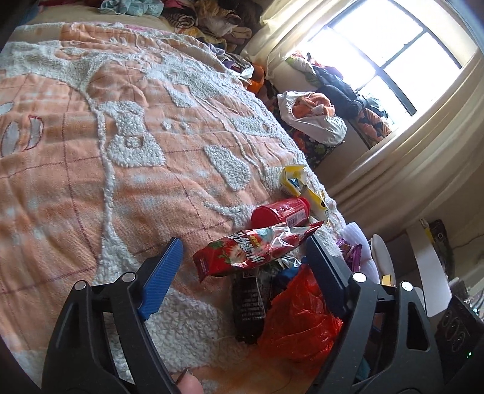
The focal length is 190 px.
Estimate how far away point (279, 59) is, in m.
1.259
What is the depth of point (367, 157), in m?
1.070
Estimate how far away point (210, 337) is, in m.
0.090
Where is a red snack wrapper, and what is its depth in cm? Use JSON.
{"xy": [246, 249], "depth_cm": 10.9}
